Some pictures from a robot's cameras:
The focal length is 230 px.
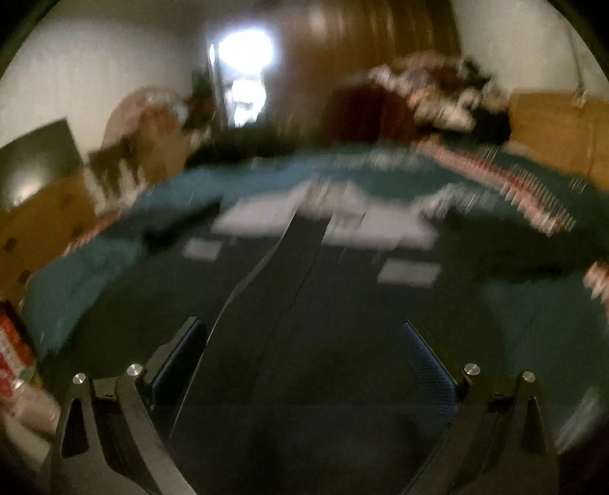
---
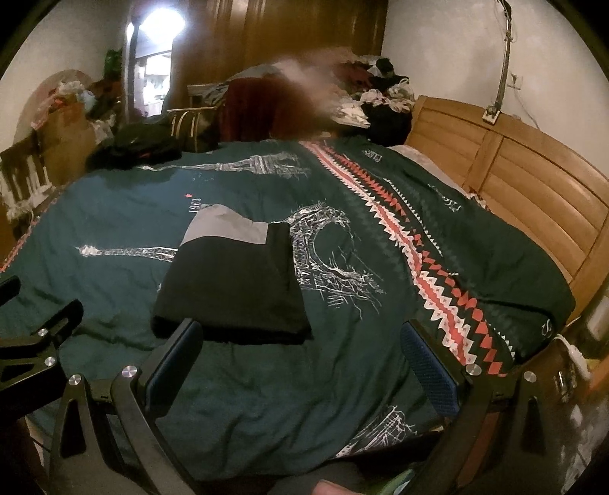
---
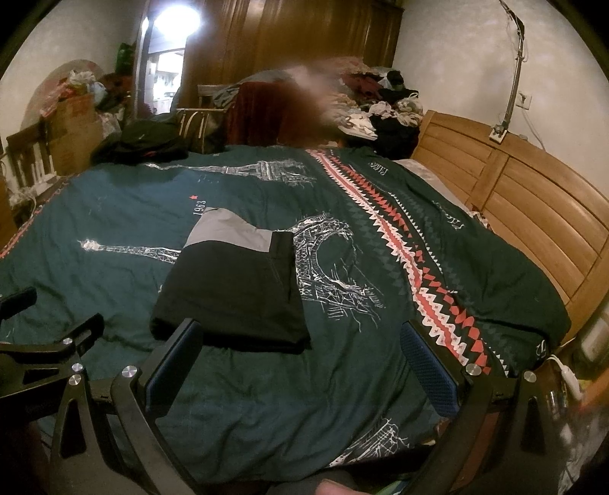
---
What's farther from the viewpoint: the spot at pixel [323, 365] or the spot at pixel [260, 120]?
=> The spot at pixel [260, 120]
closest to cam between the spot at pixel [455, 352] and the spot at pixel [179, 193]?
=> The spot at pixel [455, 352]
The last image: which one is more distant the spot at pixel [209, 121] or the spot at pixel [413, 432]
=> The spot at pixel [209, 121]
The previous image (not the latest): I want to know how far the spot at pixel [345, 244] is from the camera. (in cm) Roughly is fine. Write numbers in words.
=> Fifty-three centimetres
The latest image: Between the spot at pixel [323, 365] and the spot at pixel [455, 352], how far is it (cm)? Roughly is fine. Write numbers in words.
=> Twenty-four centimetres
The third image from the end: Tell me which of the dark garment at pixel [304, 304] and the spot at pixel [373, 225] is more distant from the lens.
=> The spot at pixel [373, 225]
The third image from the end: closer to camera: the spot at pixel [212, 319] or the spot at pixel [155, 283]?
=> The spot at pixel [212, 319]
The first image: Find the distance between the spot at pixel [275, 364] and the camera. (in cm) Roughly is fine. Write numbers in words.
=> Seventeen centimetres
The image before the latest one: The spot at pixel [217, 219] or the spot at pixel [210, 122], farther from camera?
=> The spot at pixel [210, 122]
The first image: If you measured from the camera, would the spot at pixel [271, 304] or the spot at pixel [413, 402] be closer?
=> The spot at pixel [413, 402]
